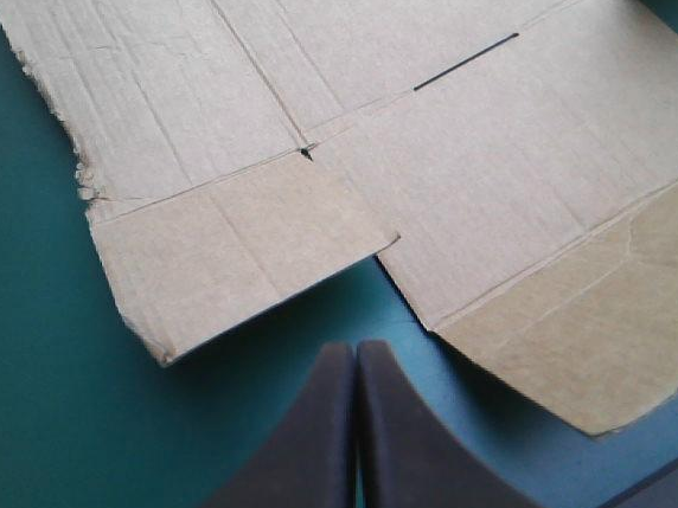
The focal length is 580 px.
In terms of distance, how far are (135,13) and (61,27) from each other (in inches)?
1.45

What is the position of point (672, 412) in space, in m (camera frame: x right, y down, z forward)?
(0.118, 0.056, 0.210)

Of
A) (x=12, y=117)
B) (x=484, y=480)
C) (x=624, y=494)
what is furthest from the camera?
(x=12, y=117)

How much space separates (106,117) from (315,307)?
0.439 ft

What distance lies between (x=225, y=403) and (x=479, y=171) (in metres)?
0.14

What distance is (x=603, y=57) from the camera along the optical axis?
0.27 m

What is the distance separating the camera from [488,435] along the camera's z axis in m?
0.21

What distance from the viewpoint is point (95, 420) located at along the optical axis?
8.93 inches

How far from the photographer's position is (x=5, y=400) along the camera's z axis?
0.23 m

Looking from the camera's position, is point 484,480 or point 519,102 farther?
point 519,102

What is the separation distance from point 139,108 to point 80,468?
0.15m

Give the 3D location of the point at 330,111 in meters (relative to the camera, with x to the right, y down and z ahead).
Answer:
(-0.004, -0.066, 0.268)

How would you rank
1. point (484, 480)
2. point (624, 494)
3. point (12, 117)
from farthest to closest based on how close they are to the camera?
point (12, 117)
point (624, 494)
point (484, 480)

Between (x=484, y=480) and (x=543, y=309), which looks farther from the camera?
(x=543, y=309)

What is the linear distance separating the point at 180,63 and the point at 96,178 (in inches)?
2.72

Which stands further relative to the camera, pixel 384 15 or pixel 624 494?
pixel 384 15

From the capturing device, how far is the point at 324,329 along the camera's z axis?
0.23 meters

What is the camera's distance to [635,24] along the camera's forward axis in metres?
0.27

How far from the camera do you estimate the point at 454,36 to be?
0.28 m

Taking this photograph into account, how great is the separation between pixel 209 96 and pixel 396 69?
0.291 ft

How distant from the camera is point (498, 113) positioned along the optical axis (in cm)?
26.2

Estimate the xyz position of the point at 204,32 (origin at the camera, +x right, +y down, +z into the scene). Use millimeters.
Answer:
(-66, -110, 288)

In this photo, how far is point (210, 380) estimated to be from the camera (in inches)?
8.99
